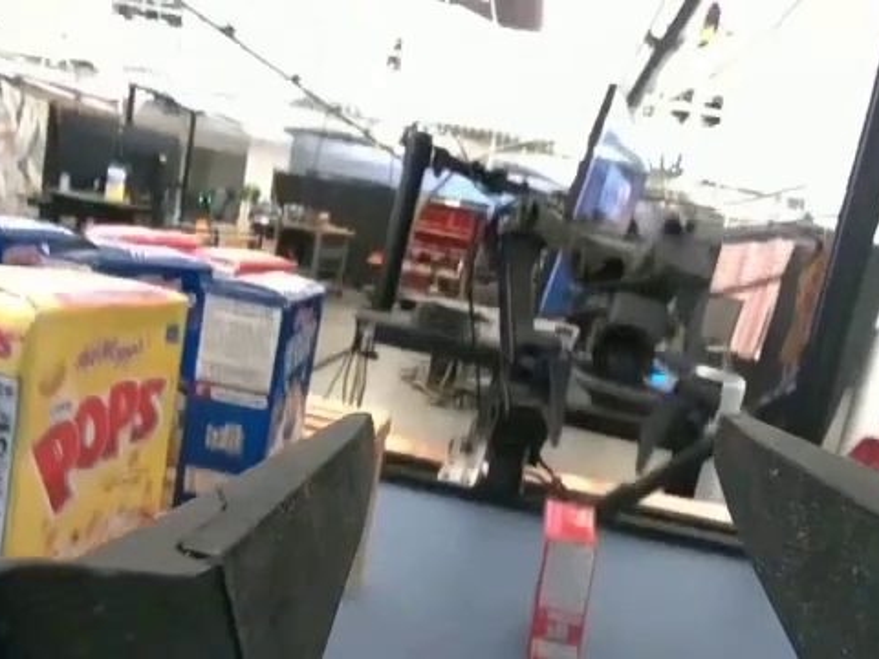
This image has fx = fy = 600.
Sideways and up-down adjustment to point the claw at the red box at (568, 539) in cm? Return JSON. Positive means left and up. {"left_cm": -4.7, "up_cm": -25.1}
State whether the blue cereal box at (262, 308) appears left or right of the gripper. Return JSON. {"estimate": "left"}
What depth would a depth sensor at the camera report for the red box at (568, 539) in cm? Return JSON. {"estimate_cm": 46.1}
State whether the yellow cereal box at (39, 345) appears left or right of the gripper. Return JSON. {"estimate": "left"}
